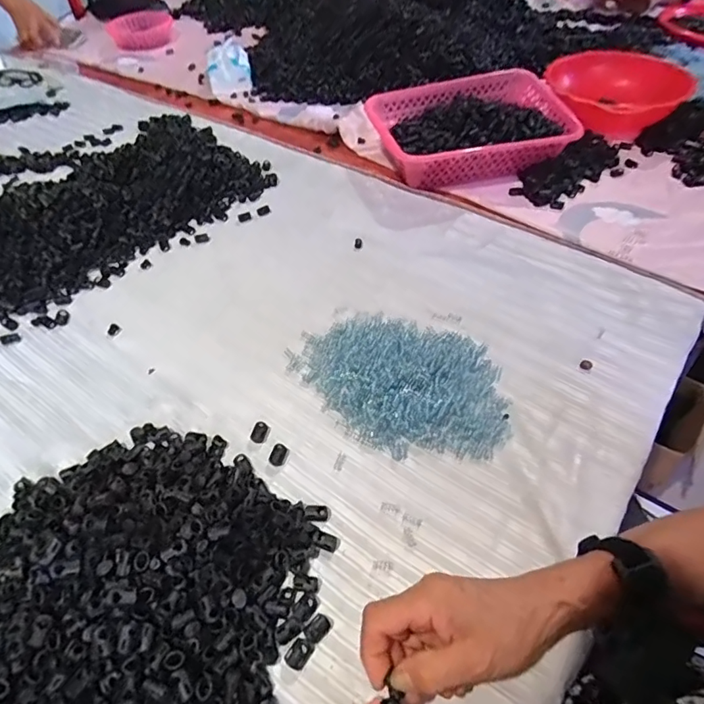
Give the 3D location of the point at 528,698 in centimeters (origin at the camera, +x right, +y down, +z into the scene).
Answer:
(12.4, 24.4, 34.6)

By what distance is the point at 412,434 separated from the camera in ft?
1.591

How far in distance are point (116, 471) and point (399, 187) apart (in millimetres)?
574

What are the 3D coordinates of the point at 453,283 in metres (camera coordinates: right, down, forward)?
(0.131, -0.088, 0.633)

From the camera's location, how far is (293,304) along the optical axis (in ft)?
2.025

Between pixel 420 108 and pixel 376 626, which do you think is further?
pixel 420 108

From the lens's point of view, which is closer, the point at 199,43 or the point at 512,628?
the point at 512,628

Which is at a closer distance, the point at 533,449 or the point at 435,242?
the point at 533,449

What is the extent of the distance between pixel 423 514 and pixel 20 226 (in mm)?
629

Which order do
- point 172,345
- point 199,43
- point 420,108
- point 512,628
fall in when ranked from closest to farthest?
point 512,628 < point 172,345 < point 420,108 < point 199,43

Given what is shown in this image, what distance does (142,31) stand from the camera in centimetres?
123.8

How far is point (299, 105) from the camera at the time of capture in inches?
38.00

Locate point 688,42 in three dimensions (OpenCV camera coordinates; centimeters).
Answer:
(85.8, -78.9, 125.4)

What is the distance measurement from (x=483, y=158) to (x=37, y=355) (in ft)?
2.179

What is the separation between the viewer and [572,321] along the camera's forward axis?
58.8 centimetres

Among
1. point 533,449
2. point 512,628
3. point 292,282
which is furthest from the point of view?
point 292,282

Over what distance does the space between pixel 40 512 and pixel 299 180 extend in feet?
1.977

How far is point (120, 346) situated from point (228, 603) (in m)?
0.337

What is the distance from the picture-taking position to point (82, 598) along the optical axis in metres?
0.366

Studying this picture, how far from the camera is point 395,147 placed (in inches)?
28.93

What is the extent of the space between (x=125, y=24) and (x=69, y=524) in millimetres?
1293

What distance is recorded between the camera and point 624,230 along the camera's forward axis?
0.728m

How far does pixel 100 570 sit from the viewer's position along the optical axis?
1.231 ft
